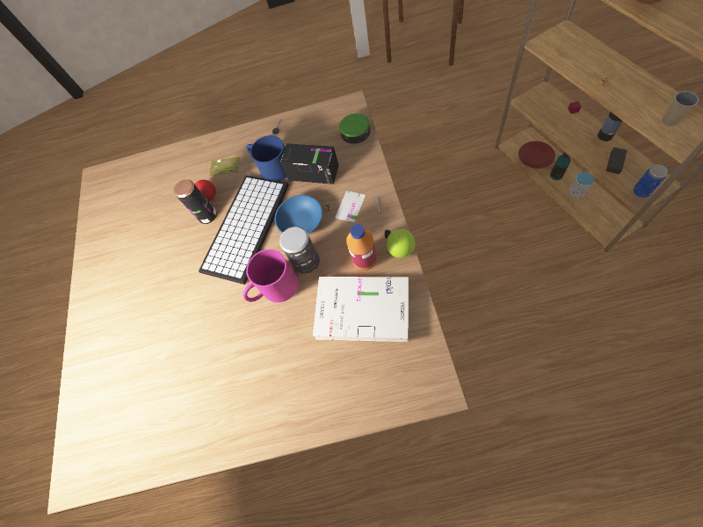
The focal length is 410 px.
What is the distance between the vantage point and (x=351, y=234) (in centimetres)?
85.3

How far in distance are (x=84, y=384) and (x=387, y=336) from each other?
0.714 meters

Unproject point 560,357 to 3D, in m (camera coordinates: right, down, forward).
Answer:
(0.855, 0.387, 1.670)

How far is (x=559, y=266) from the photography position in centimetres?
183.3

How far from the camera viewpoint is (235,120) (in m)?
2.525

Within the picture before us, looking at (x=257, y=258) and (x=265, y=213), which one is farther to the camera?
(x=265, y=213)

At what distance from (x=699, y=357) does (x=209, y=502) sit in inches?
79.65

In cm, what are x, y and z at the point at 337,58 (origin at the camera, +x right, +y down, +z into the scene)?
(-8.8, -132.4, 263.0)

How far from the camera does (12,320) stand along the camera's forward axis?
214.0cm

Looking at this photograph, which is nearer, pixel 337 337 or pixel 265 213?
pixel 337 337

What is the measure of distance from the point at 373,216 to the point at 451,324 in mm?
939

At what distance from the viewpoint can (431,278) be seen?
1897mm

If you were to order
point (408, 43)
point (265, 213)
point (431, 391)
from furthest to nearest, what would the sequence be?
point (408, 43)
point (265, 213)
point (431, 391)

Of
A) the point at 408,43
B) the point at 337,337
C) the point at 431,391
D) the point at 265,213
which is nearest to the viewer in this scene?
the point at 431,391

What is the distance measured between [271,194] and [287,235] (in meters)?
0.235

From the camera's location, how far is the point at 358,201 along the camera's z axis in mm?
1054

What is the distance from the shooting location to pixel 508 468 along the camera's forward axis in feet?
5.027

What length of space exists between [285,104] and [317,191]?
166.8 centimetres

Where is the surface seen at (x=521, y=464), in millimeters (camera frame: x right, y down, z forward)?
(639, 755, 1532)

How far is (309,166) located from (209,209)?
28.5 centimetres

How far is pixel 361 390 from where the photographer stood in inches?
33.59

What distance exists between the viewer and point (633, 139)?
205.6cm
